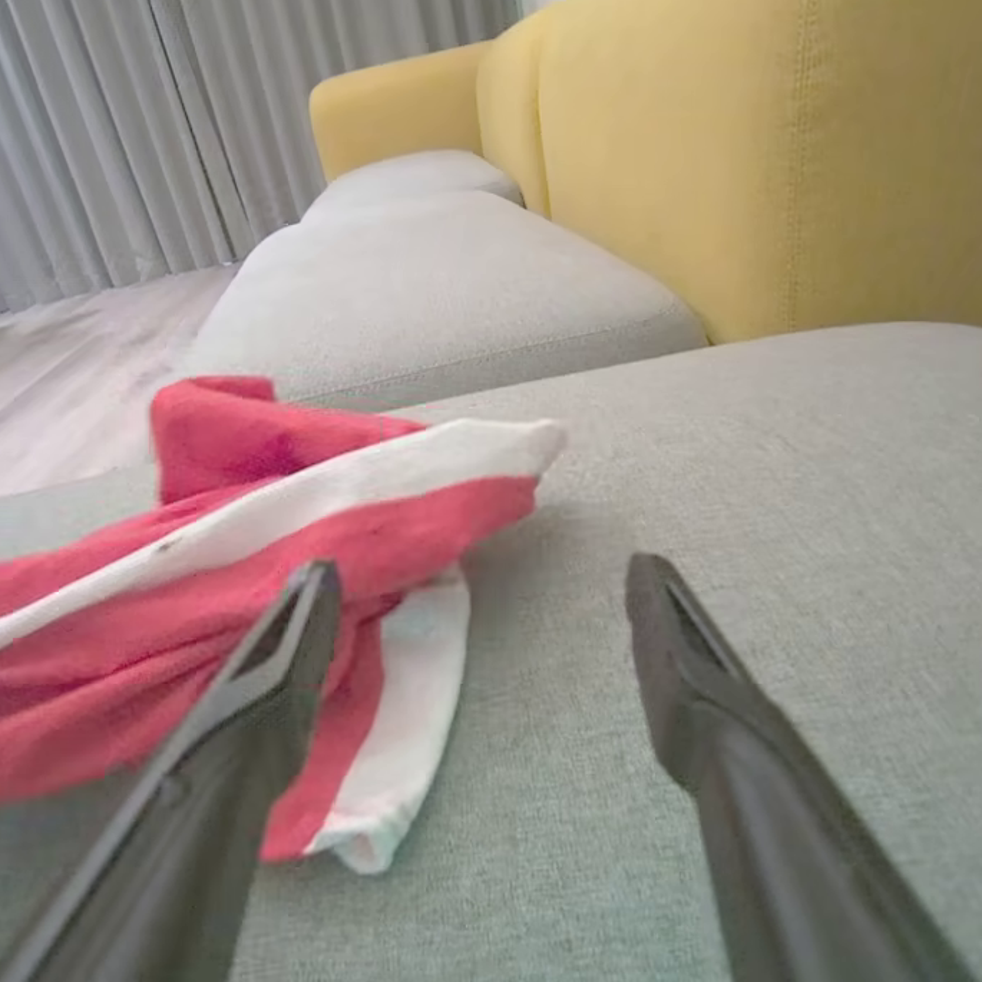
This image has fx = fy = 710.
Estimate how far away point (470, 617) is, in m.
0.256
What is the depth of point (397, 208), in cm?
133.9
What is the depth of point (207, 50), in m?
3.153
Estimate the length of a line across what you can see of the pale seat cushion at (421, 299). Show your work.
Actual size ≈ 49.3 cm
Endpoints: (195, 343), (622, 261)
Size in pixels = √((622 − 195)² + (343 − 261)²) = 435 px
